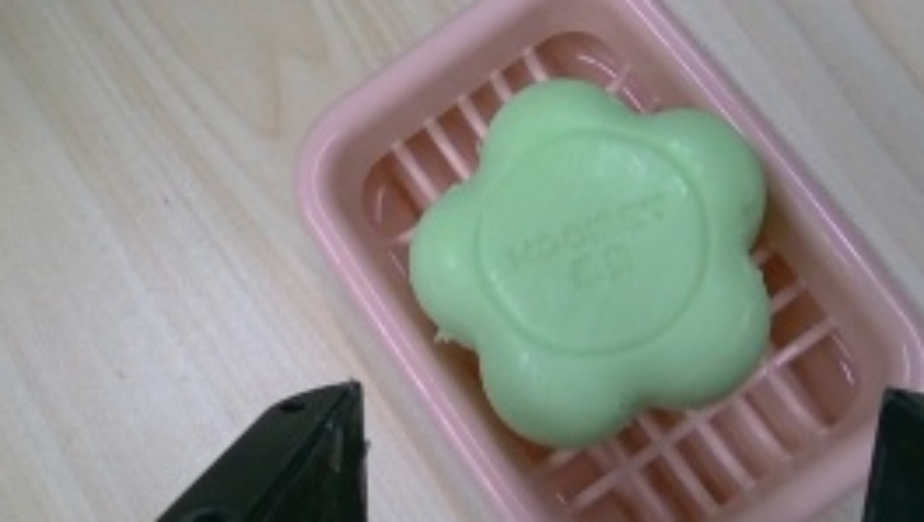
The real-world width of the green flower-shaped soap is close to 0.06m.
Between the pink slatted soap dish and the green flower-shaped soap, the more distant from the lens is the pink slatted soap dish.
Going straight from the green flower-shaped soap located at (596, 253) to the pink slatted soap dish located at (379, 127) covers 0.06m.
